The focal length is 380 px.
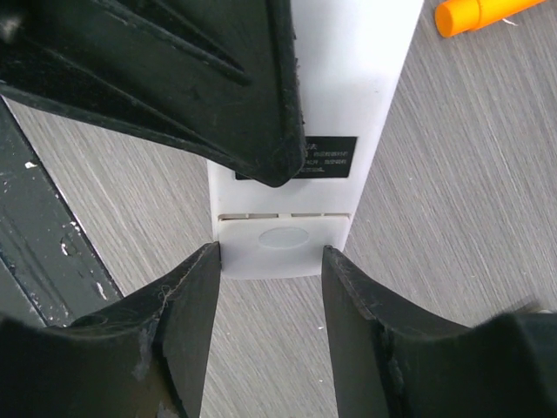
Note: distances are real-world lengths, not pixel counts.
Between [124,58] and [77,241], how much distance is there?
0.834ft

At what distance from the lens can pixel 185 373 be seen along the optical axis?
9.1 centimetres

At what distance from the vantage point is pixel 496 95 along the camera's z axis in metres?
0.309

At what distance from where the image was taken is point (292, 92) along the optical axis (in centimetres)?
8.6

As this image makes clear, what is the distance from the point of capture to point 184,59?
76 millimetres

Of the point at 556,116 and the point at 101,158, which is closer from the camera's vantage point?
the point at 101,158

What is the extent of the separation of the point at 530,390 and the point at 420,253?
0.307m

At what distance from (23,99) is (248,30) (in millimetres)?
44

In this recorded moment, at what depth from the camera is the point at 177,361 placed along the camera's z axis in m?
0.082

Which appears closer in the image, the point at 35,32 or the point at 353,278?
the point at 35,32

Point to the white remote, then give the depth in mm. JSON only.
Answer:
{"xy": [341, 87], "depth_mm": 97}

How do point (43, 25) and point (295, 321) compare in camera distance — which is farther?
point (295, 321)

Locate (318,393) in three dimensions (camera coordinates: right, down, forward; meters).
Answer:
(0.035, 0.163, 0.330)

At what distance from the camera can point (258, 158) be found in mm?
98

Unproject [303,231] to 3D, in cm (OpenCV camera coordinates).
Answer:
(0.9, 0.8, 14.0)

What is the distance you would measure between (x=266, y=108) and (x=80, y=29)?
0.131 ft

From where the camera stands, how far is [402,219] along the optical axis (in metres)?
0.315

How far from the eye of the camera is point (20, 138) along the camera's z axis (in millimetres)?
273
